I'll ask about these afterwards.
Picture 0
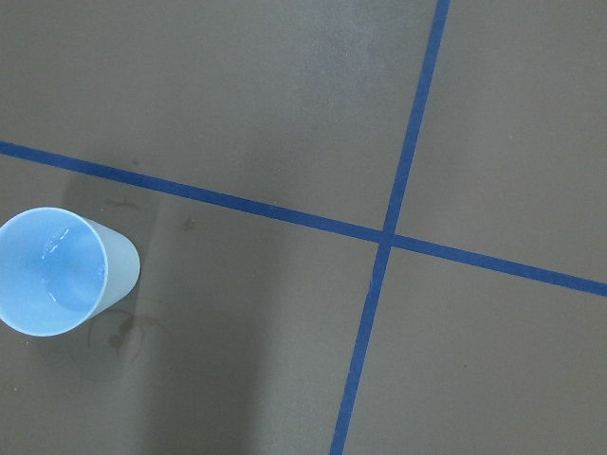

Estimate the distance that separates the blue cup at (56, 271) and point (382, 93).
Around 11 in.
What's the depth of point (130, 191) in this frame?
Around 14 in.
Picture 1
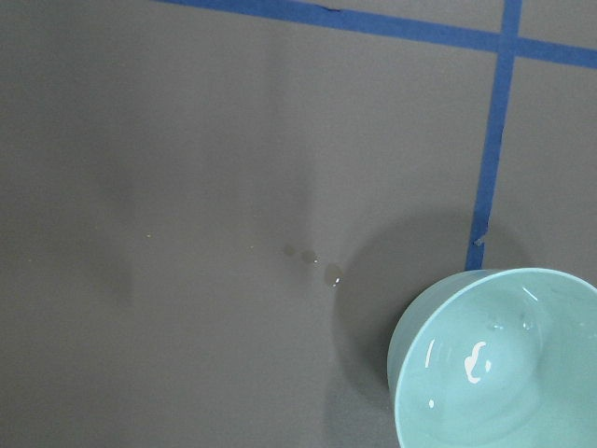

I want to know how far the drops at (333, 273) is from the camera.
Around 9 in.
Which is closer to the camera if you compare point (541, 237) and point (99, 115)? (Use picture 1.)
Point (99, 115).
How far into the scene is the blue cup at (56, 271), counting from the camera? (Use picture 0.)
Around 13 in.
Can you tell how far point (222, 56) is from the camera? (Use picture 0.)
Around 14 in.
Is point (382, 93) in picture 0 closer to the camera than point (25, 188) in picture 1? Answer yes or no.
No.
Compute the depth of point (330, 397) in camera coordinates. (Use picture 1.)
Around 9 in.
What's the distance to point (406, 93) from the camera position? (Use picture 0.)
Around 14 in.
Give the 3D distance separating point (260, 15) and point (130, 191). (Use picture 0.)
Around 7 in.
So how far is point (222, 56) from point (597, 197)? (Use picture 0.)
Around 12 in.
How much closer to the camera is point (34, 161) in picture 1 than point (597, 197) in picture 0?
6 in.
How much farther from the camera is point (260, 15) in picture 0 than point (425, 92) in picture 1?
5 in.
